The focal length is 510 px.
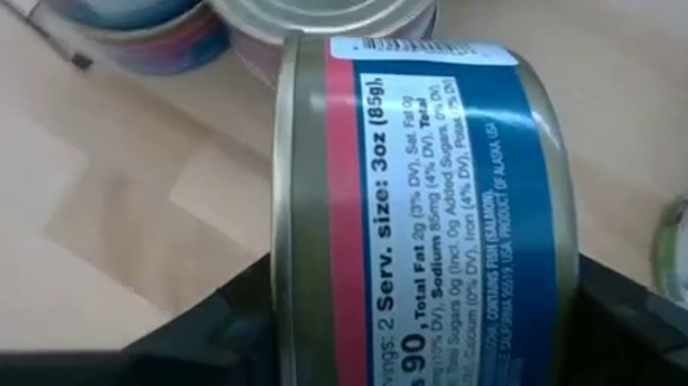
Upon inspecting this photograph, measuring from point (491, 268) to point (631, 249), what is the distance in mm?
177

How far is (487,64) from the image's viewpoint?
86 mm

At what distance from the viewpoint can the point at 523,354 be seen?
0.247 ft

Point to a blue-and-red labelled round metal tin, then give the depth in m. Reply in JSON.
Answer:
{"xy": [417, 238], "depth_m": 0.070}

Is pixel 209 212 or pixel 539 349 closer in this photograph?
pixel 539 349

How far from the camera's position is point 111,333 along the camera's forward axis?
26.5cm

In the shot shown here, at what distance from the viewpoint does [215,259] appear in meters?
0.271

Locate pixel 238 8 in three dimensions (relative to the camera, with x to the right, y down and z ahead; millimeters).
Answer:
(-33, -58, 159)

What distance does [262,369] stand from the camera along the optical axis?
0.218ft

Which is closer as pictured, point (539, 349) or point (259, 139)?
point (539, 349)

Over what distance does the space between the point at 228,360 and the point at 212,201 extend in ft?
0.745

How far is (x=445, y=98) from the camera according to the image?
7.9 centimetres

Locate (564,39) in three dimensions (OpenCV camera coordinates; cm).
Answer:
(10.8, -7.5, 23.9)

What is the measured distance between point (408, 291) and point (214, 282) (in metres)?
0.214

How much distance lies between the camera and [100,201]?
0.282 meters

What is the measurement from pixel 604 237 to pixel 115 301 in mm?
240

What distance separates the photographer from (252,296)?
0.248 ft

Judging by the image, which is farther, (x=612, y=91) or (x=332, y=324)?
(x=612, y=91)
